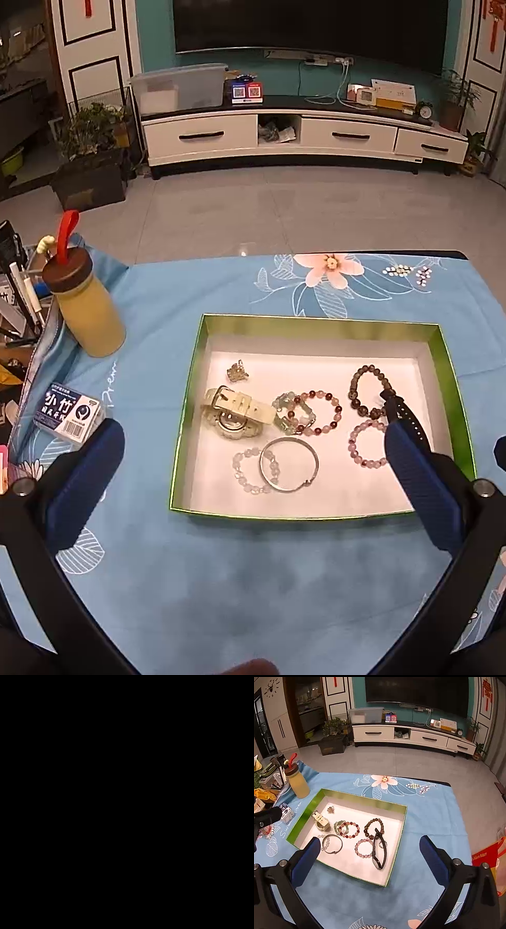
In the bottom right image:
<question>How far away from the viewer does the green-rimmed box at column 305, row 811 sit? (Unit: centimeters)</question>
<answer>30.3 centimeters</answer>
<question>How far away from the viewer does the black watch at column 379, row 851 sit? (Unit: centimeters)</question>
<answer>30.1 centimeters</answer>
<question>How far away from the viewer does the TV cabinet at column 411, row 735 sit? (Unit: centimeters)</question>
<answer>150.0 centimeters</answer>
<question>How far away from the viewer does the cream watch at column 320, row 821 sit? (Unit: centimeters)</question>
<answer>29.5 centimeters</answer>
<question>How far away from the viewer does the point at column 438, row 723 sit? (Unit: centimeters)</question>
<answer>144.2 centimeters</answer>
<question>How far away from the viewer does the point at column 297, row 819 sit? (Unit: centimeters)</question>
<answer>36.3 centimeters</answer>
